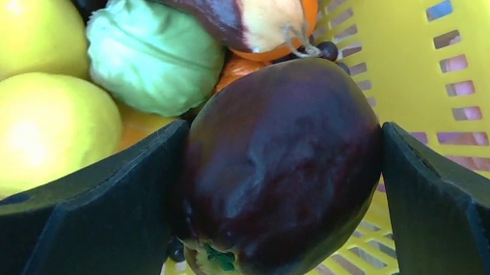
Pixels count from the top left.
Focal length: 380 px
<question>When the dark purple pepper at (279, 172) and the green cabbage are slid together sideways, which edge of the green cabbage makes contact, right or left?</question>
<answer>right</answer>
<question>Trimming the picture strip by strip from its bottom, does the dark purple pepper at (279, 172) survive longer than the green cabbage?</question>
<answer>no</answer>
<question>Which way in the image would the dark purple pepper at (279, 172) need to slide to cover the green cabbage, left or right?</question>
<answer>left</answer>
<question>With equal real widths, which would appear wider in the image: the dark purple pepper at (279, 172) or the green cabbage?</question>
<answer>the dark purple pepper</answer>
